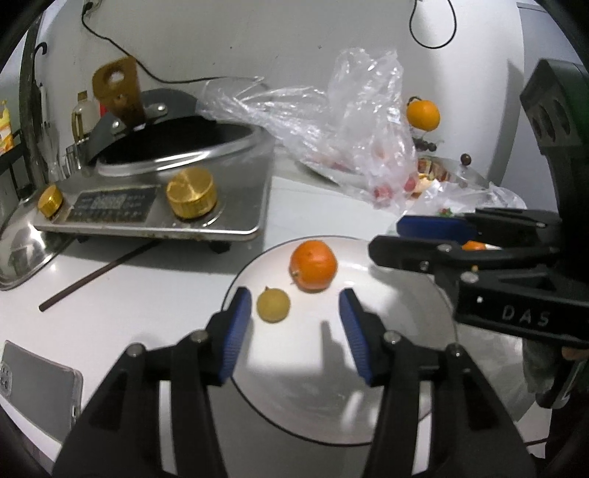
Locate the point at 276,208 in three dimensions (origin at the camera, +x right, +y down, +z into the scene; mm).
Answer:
(-22, -41, 311)

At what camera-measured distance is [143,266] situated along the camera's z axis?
20.2cm

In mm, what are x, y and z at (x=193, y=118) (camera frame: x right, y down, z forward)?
(-161, -194, 303)

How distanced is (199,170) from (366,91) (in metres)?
0.256

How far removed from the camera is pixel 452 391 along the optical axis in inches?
1.83

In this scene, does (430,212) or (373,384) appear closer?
(373,384)

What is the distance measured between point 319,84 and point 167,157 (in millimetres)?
474

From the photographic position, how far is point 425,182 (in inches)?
15.60

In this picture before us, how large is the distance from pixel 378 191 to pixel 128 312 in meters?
0.368

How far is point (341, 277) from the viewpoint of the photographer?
0.202 metres

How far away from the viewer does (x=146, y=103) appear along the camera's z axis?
0.255 m

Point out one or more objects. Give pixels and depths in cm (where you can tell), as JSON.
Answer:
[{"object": "white plate", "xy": [307, 386], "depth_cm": 12.4}, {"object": "white counter", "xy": [155, 279], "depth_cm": 19.1}, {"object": "thin dark stick", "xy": [98, 273]}, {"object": "small yellow fruit", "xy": [273, 304], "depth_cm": 15.3}, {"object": "steel stove", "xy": [177, 210], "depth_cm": 15.1}, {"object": "phone", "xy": [36, 382]}]

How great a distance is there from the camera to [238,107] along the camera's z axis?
1.008 feet

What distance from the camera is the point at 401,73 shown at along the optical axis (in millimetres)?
289

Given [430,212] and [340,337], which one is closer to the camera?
[340,337]

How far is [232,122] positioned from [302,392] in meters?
0.365

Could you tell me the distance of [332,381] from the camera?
0.127m

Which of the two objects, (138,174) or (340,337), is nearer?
(340,337)
